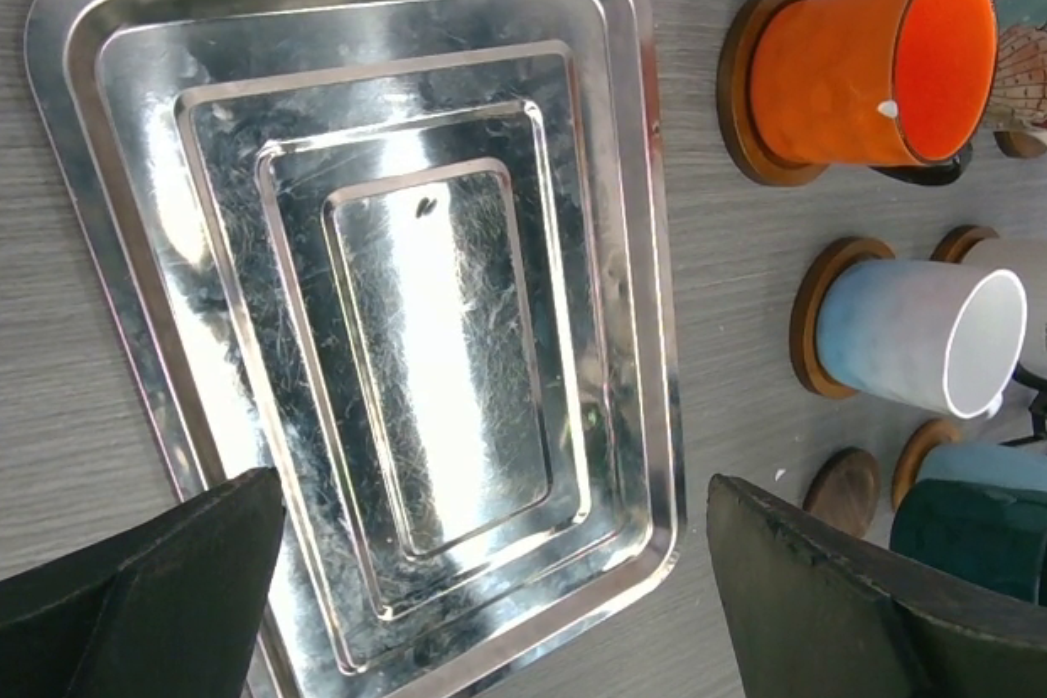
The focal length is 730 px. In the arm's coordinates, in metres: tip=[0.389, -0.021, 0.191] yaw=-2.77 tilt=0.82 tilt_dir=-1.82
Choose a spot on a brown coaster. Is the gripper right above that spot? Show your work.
Brown coaster: at (769, 171)
Spot straight below the gripper: (266, 353)
Offset right in the image ≈ 0.282 m
Offset up in the image ≈ 0.079 m
Image right, in the arm's axes = (cos(yaw), sin(yaw)) = (cos(-2.77), sin(-2.77)) = (-0.932, -0.363)
Image up, in the arm's axes = (-sin(yaw), cos(yaw)) = (0.363, -0.932)
Move = offset right × image right + offset up × image up = 0.282 × (-0.932, -0.363) + 0.079 × (0.363, -0.932) = (-0.234, -0.176) m
New position = tip + move = (0.389, -0.021) + (-0.234, -0.176) = (0.155, -0.197) m
Distance to move = √((-0.234)² + (-0.176)²) = 0.293 m
Lined up (within 0.02 m)? 0.293 ≥ 0.02, so no
